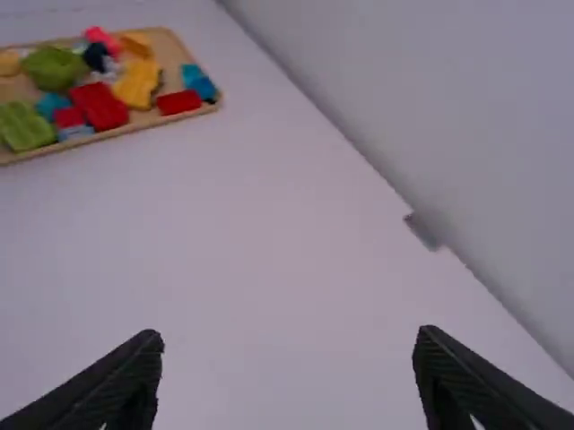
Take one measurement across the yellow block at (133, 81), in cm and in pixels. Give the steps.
True size ≈ 5.7 cm
Endpoints: (121, 77), (155, 88)
Size in the image = sqrt((155 - 121)^2 + (88 - 77)^2) = 36 px
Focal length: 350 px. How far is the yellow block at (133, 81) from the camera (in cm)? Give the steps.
Depth = focal length * true size / size in the image = 350 * 5.7 / 36 = 55.4 cm
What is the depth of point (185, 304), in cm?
39.8
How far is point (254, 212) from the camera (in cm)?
48.8
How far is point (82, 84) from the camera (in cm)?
56.2
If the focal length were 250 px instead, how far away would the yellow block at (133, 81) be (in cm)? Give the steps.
Depth = focal length * true size / size in the image = 250 * 5.7 / 36 = 39.6 cm
